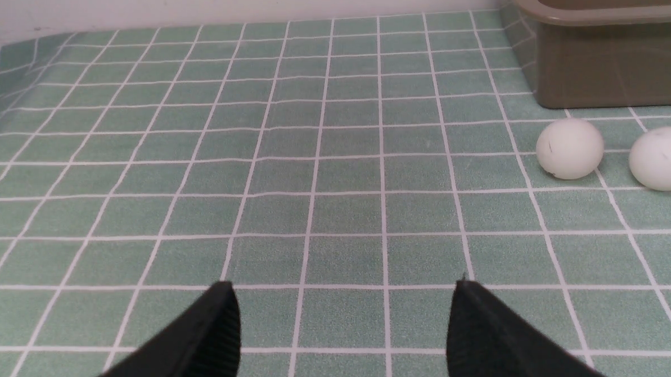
Q1. What's the depth to the surface at (283, 200)? (Unit: cm) Roughly is fine.
A1. Maybe 34 centimeters.

Q2. What's the depth to the surface at (75, 257)? (Unit: cm) Roughly is fine.
A2. Maybe 32 centimeters.

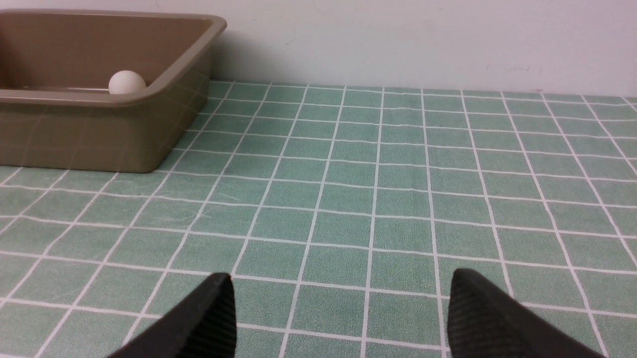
Q3. What's the depth to the surface at (438, 250)? (Unit: cm) Roughly is fine.
A3. Maybe 34 centimeters.

Q4. What's the depth to the surface at (125, 161)? (Unit: cm) Roughly is fine.
A4. Maybe 41 centimeters.

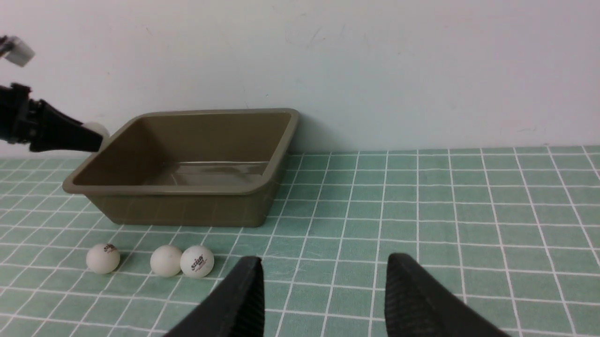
Q5. What's the depth to the surface at (144, 171)? (Unit: cm) Roughly is fine.
A5. Maybe 73 centimeters.

Q6. What's the depth to the surface at (238, 91)? (Unit: cm) Roughly is fine.
A6. Maybe 71 centimeters.

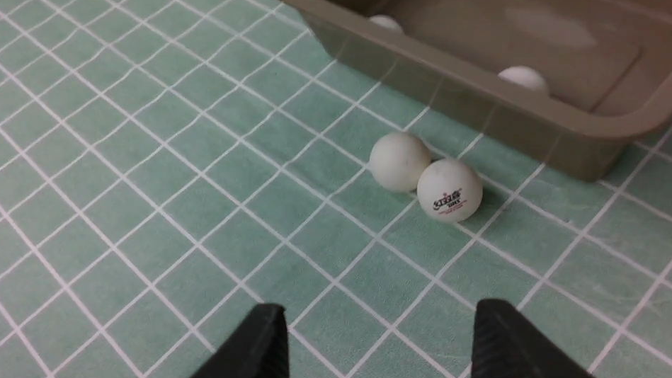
Q7. What's the depth to the surface at (543, 342)? (Unit: cm) Roughly is fine.
A7. Maybe 10 centimeters.

Q8. What's the depth to the surface at (74, 141)? (Unit: cm) Roughly is fine.
A8. Maybe 46 centimeters.

